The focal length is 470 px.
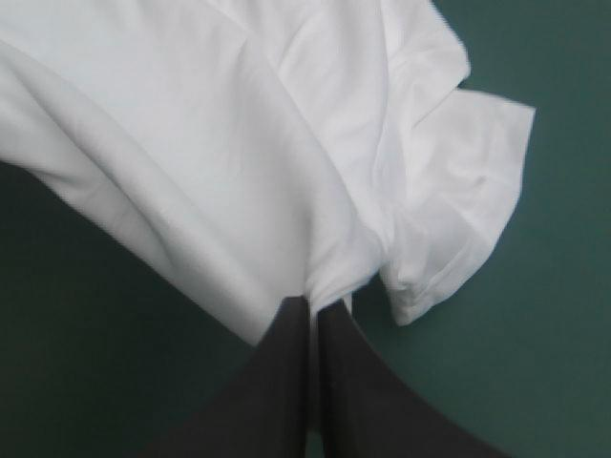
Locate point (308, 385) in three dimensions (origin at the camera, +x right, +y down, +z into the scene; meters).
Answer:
(0.001, 0.042, 0.111)

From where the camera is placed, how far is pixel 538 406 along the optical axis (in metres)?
0.26

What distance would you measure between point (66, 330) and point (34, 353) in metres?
0.02

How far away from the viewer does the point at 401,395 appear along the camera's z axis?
0.08m

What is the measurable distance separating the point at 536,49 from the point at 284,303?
313mm

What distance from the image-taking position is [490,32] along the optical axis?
1.134 feet

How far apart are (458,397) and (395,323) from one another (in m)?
0.05

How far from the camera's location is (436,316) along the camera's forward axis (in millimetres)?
277

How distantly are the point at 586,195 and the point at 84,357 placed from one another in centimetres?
32.1

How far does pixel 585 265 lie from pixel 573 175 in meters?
0.06

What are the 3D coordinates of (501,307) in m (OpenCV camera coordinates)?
(0.114, 0.059, 0.275)

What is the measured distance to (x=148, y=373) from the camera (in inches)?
10.93

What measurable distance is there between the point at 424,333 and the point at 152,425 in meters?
0.16

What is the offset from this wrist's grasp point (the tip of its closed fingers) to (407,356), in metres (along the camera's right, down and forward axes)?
(0.057, 0.053, 0.148)

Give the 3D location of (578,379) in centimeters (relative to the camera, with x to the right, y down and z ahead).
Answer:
(14.8, 9.4, 25.8)

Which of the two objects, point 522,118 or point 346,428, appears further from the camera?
point 522,118

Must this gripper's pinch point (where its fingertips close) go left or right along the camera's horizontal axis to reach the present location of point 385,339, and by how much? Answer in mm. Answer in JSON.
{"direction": "right", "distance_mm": 46}

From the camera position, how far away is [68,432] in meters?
0.27

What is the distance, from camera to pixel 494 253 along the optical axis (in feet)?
0.94

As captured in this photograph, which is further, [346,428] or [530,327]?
[530,327]

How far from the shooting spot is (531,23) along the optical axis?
346 mm

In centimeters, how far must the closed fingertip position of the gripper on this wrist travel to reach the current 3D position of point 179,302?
18.7

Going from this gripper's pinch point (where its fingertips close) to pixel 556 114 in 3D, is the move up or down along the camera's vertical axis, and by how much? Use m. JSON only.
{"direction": "up", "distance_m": 0.093}

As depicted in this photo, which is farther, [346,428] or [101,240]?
[101,240]

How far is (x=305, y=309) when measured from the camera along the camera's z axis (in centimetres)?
10.9
